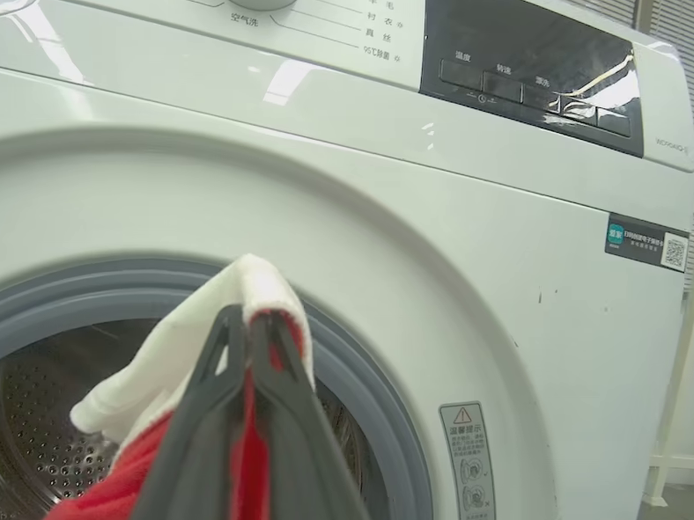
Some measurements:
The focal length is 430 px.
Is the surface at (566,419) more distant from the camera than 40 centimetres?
no
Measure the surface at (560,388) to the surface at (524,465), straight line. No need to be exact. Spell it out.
four centimetres
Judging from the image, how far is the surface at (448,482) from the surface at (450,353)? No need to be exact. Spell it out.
seven centimetres
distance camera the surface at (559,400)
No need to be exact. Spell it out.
twenty-four centimetres
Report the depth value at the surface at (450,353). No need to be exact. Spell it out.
twenty-three centimetres
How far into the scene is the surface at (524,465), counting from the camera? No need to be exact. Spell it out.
twenty-four centimetres
